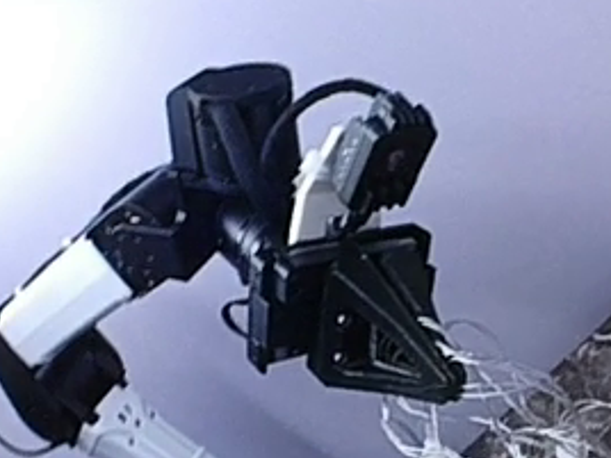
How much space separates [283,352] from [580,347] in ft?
1.889

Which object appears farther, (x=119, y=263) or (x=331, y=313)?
(x=119, y=263)

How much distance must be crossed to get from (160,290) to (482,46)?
45.8cm

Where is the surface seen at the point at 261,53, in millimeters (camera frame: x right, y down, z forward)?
(-52, -191, 844)

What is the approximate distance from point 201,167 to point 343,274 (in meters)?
0.123

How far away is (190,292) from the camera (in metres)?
0.852

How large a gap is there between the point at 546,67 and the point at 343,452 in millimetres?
520

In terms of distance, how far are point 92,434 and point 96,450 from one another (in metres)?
0.017

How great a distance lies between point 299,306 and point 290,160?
3.55 inches

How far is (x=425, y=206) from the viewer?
0.883 m

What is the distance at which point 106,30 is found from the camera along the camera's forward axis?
81.7 centimetres

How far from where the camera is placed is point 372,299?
35.2cm

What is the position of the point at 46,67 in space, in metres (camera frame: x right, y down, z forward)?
(-0.283, -0.176, 0.810)

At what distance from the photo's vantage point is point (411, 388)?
0.344 metres

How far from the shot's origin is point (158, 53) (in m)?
0.828

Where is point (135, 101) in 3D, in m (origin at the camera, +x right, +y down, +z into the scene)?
(-0.185, -0.138, 0.828)

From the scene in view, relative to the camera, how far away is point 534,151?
2.951ft

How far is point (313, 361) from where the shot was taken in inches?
15.16

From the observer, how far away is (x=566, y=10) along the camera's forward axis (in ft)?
2.935
